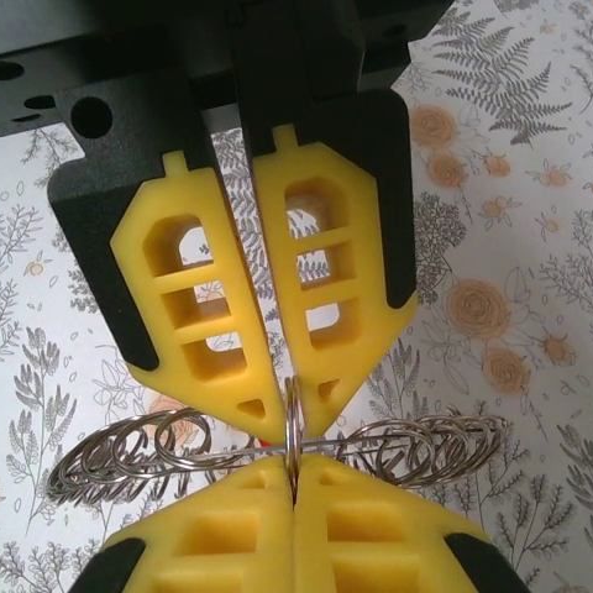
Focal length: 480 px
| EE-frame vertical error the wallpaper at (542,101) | 5 cm up |
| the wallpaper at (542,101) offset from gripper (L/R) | 20 cm to the right |
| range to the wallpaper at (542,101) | 38 cm |
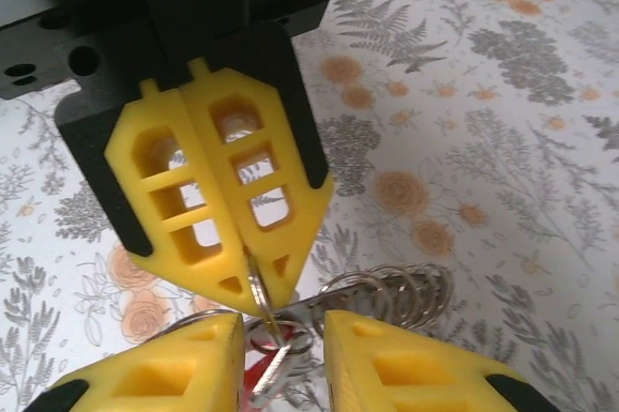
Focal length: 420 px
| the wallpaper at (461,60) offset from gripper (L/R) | 18 cm to the right |
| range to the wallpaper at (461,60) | 41 cm |
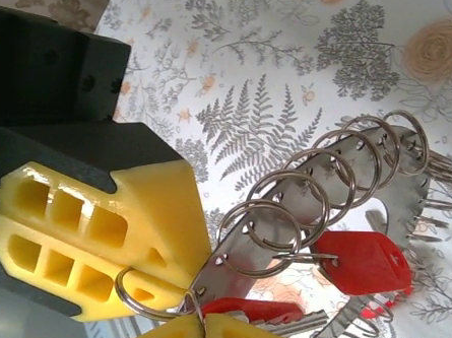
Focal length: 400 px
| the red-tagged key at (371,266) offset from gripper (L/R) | 6 cm to the right |
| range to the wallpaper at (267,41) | 36 cm |
